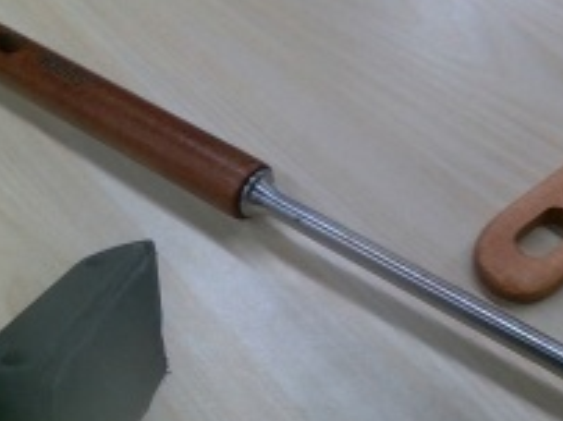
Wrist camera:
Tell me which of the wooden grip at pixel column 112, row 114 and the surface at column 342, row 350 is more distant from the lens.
wooden grip at pixel column 112, row 114

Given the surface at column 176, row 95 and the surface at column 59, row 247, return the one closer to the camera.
surface at column 59, row 247

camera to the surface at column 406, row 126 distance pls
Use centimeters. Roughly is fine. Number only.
19

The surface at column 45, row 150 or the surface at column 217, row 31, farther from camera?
surface at column 217, row 31

